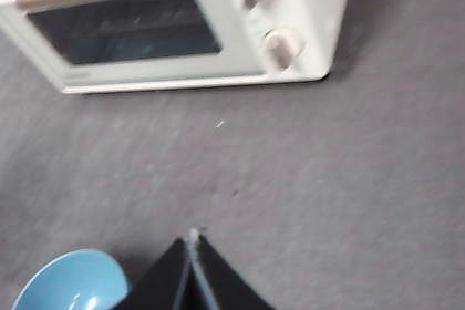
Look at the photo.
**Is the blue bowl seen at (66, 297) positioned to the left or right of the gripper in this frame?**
left

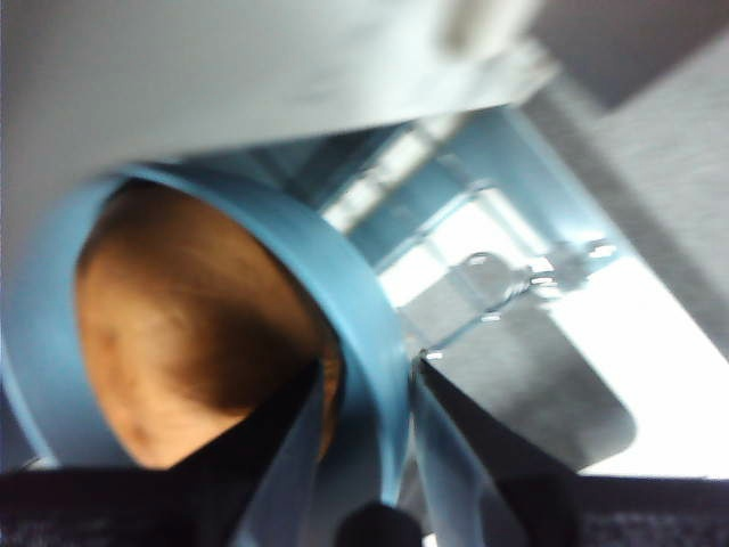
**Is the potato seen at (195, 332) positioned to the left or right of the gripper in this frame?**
left

